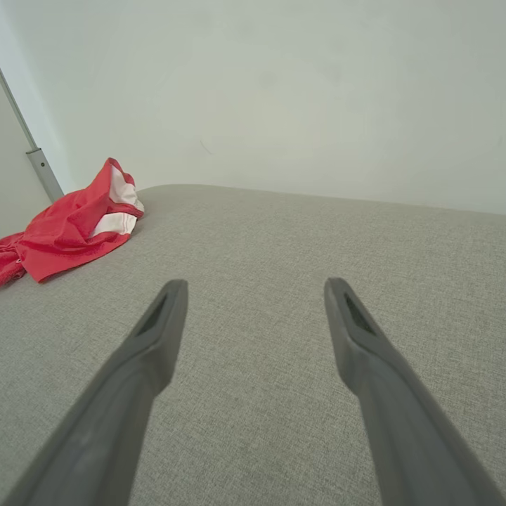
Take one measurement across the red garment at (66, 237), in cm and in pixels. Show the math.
Real size ≈ 19.1 cm
Endpoints: (0, 286), (134, 187)
Size in the image = √((134 − 0)² + (286 − 187)²) = 167 px
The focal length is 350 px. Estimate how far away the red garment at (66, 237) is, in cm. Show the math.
Distance from the camera = focal length × real size / size in the image = 350 × 19.1 / 167 = 40.0 cm
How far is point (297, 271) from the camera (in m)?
0.297
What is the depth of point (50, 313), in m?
0.321
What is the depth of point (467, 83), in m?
0.432
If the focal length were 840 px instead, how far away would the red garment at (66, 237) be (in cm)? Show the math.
Distance from the camera = focal length × real size / size in the image = 840 × 19.1 / 167 = 96.1 cm
